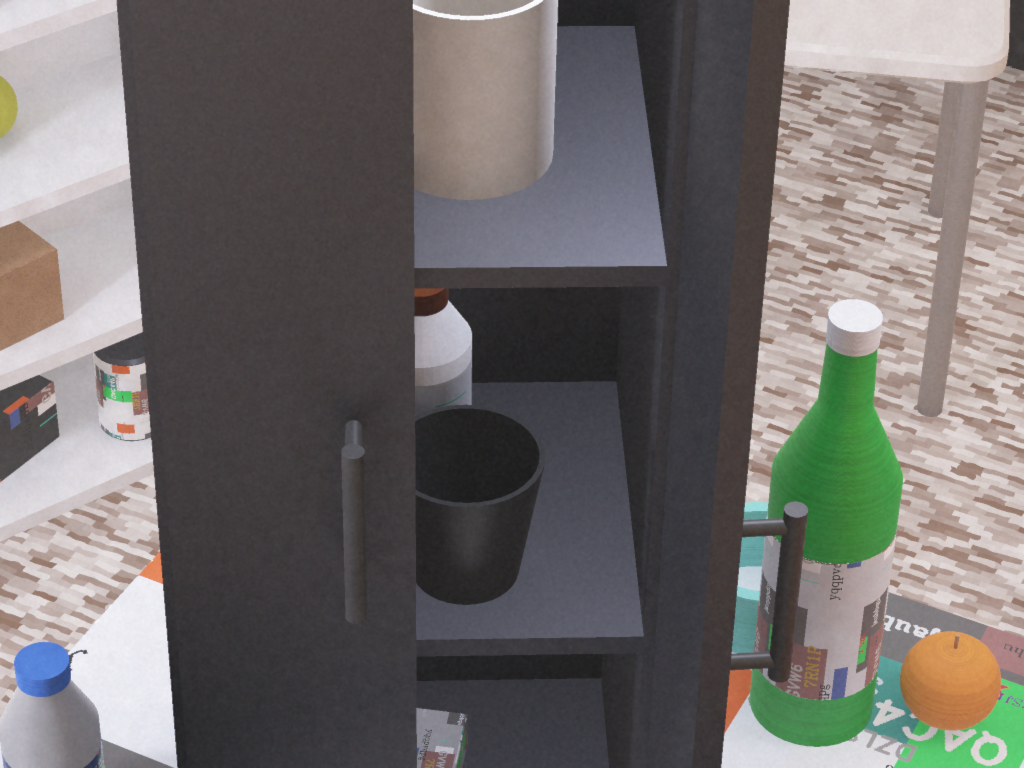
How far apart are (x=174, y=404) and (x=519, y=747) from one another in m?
0.470

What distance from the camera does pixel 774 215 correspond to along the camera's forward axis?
344.7 cm

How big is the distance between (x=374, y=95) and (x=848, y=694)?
635 mm

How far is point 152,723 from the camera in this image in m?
1.761

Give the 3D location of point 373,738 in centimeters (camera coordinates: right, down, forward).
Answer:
(-7.2, 18.3, 149.0)

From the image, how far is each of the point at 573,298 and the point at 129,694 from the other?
15.92 inches

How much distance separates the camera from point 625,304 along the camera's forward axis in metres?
1.564

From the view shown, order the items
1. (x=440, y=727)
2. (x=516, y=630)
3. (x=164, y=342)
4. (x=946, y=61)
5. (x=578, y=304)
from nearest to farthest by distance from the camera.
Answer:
(x=164, y=342)
(x=516, y=630)
(x=578, y=304)
(x=440, y=727)
(x=946, y=61)

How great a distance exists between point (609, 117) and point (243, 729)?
0.365 metres

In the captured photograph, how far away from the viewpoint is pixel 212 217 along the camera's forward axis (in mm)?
1280

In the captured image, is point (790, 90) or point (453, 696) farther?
point (790, 90)

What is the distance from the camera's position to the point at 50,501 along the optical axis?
2994mm

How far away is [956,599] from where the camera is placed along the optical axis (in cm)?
292.7

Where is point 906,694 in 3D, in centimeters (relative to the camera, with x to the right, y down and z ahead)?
(24.0, 18.9, 175.3)

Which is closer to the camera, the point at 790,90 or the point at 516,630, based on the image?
the point at 516,630

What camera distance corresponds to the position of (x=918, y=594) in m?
2.932

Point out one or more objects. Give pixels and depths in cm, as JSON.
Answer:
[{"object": "cup", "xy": [472, 471], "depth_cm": 150.9}, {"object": "mug", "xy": [483, 95], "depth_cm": 132.8}]

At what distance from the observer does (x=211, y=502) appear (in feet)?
4.543
